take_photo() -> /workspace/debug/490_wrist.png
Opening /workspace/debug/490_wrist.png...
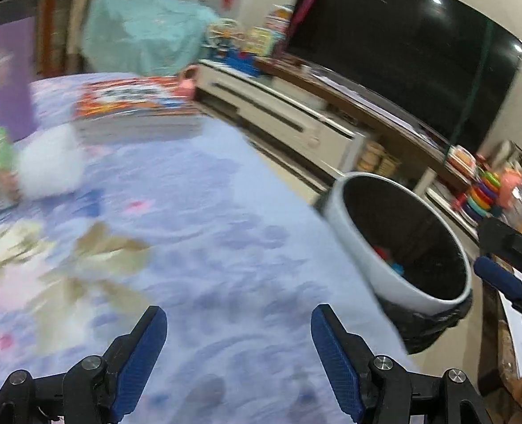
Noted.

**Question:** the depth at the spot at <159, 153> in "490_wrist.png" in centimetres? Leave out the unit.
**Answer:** 28.9

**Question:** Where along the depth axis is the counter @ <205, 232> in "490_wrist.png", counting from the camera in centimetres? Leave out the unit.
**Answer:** 21.2

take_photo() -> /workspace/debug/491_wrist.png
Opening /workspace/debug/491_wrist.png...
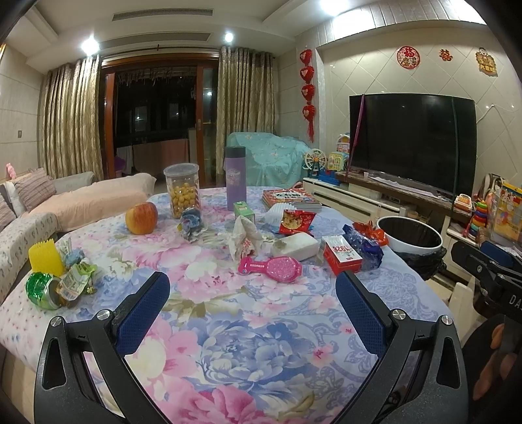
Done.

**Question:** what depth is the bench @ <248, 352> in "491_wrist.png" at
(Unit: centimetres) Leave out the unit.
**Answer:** 18.3

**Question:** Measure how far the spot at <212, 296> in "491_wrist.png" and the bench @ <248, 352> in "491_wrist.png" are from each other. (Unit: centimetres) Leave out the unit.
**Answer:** 10.9

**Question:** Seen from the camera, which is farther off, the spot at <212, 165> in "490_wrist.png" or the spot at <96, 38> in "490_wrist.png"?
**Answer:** spot at <96, 38> in "490_wrist.png"

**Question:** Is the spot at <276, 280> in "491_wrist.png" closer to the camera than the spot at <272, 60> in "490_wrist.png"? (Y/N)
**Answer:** Y

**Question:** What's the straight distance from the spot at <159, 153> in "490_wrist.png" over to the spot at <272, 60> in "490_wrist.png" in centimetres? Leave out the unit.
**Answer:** 131.4

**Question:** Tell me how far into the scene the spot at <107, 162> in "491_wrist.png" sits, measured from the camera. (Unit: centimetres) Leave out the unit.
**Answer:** 213.3

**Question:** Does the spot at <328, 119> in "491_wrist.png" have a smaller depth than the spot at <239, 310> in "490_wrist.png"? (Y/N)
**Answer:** N

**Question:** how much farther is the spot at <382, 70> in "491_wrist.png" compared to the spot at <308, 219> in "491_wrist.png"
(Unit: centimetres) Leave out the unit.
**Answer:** 77.0

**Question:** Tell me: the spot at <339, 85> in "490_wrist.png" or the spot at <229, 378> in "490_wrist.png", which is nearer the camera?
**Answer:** spot at <229, 378> in "490_wrist.png"

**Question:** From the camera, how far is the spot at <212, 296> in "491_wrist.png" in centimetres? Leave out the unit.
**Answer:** 27.3

